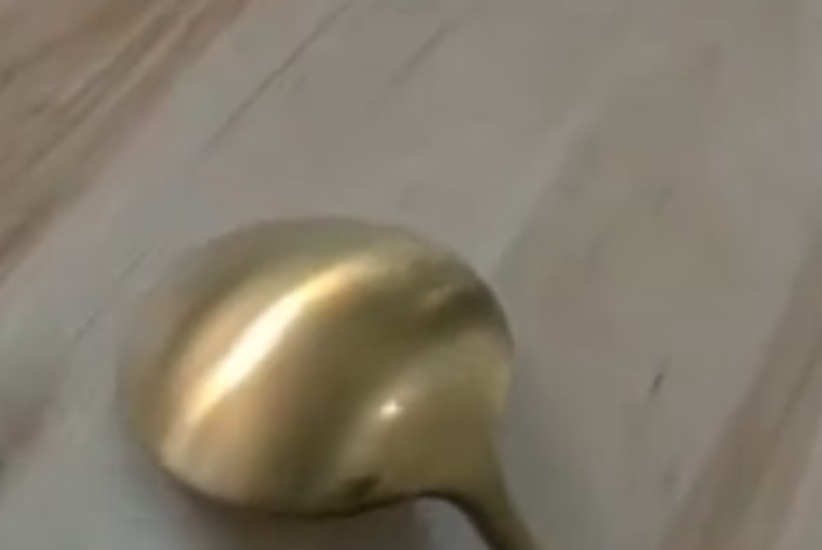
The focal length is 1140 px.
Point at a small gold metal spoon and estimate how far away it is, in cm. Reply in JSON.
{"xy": [320, 338], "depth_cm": 11.3}
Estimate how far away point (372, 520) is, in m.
0.121
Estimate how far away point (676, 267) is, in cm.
14.5
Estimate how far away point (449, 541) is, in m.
0.123
